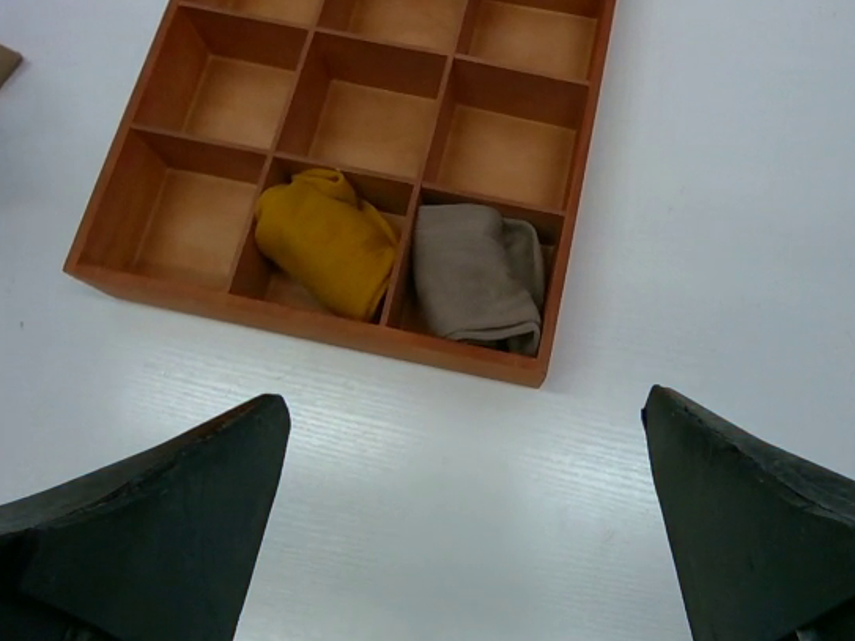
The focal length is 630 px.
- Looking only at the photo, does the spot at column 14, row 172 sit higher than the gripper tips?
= yes
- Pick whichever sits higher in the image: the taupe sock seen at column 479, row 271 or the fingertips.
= the taupe sock seen at column 479, row 271
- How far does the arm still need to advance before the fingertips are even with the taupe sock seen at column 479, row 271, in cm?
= 15.0
